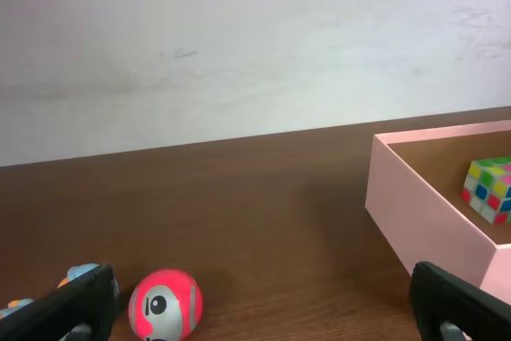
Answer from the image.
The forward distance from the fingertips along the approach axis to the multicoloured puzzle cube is 20.9 cm.
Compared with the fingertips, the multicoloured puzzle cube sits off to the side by 25.0 cm to the right.
